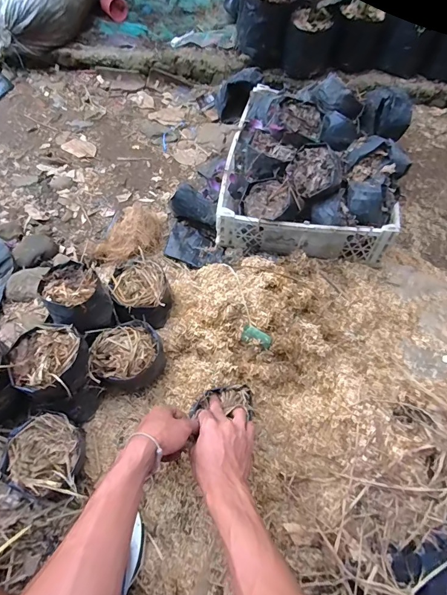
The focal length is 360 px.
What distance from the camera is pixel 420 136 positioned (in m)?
1.190

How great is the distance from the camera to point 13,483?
1.748 feet

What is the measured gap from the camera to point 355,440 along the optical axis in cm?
62.1

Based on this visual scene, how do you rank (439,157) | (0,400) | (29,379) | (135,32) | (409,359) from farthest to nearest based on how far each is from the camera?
(135,32) > (439,157) > (409,359) > (0,400) > (29,379)

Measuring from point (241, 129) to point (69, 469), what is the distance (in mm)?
837

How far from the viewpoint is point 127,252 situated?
0.832m

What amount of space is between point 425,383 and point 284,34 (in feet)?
3.653

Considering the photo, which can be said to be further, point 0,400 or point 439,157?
point 439,157

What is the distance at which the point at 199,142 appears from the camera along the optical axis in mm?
1102

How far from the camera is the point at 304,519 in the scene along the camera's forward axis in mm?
570

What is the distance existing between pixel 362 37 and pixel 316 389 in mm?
1156

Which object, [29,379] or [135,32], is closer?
[29,379]

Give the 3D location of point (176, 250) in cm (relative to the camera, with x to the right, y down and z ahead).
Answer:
(-11.4, -11.2, 85.6)

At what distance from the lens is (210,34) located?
1263 millimetres

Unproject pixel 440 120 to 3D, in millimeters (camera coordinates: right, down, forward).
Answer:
(727, -598, 1213)

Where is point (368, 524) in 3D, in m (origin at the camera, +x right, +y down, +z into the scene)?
(0.212, 0.334, 0.559)

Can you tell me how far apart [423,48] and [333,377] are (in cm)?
111.2

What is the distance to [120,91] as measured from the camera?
1219 millimetres

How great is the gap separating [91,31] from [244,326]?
1.327 metres

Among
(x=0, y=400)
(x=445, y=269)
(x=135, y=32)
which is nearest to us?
(x=0, y=400)

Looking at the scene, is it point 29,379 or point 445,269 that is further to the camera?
point 445,269

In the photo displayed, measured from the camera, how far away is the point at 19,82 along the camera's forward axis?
1.210 meters

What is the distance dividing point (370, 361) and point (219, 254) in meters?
0.397
